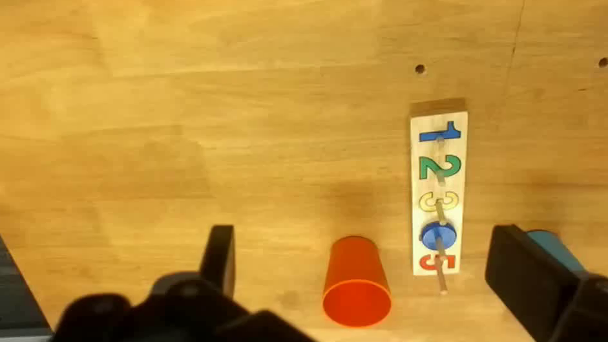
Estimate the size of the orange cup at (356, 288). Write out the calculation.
Physical span ≈ 10.3 cm
Edge pixels: (356, 236), (356, 326)
Span in the image = 326 - 236 = 90 px
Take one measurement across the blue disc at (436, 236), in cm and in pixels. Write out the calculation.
Physical span ≈ 3.8 cm
Edge pixels: (420, 236), (456, 236)
Span in the image = 456 - 420 = 36 px
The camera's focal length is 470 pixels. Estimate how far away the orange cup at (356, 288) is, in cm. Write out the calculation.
Distance from the camera = focal length * physical span / span in the image = 470 * 10.3 / 90 = 53.8 cm
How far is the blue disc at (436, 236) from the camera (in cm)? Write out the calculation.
Distance from the camera = focal length * physical span / span in the image = 470 * 3.8 / 36 = 49.6 cm
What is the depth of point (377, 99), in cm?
46.9
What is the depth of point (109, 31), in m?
0.46
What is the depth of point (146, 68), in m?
0.47
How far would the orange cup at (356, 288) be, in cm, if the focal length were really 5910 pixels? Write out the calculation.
Distance from the camera = focal length * physical span / span in the image = 5910 * 10.3 / 90 = 676.4 cm
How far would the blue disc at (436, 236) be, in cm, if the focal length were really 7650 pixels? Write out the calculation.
Distance from the camera = focal length * physical span / span in the image = 7650 * 3.8 / 36 = 807.5 cm
